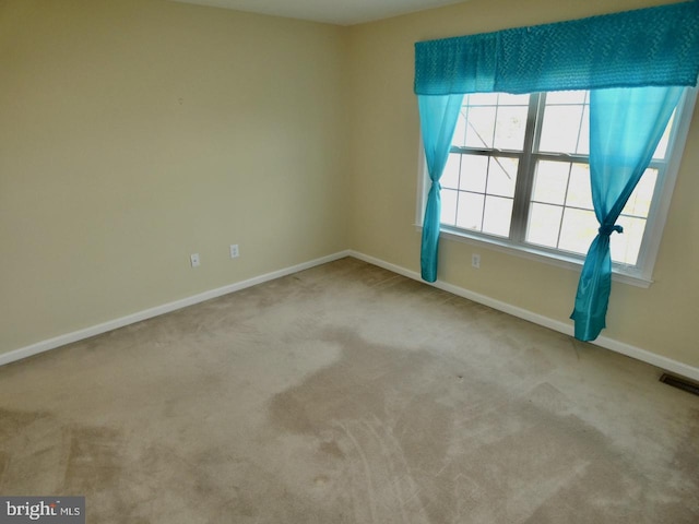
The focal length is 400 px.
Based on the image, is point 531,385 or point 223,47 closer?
point 531,385

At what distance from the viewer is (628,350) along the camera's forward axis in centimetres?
265

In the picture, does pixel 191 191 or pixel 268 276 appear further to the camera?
pixel 268 276

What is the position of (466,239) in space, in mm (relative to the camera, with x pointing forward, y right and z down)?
(3379, 995, -190)

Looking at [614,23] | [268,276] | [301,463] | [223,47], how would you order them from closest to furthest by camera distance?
1. [301,463]
2. [614,23]
3. [223,47]
4. [268,276]

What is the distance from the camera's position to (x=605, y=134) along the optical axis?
2.37 m

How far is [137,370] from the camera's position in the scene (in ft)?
8.36

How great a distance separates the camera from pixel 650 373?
248cm

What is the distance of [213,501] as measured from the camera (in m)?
1.68

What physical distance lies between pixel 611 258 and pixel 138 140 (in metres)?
3.32

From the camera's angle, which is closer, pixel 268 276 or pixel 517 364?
pixel 517 364

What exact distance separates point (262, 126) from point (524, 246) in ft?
7.86

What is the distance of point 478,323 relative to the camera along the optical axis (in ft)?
10.2

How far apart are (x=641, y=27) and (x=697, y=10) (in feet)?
0.74

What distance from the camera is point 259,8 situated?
9.92 feet

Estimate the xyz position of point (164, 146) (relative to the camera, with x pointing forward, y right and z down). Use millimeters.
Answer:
(2975, -1381, -860)

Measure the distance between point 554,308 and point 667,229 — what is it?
2.91 ft

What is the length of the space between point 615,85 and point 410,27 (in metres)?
1.70

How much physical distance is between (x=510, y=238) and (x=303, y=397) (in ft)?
6.56

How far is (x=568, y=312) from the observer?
2.89 metres

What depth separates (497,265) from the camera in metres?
3.24

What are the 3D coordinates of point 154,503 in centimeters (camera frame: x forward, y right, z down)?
(167, -82, 101)

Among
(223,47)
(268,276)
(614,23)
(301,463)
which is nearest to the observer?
(301,463)
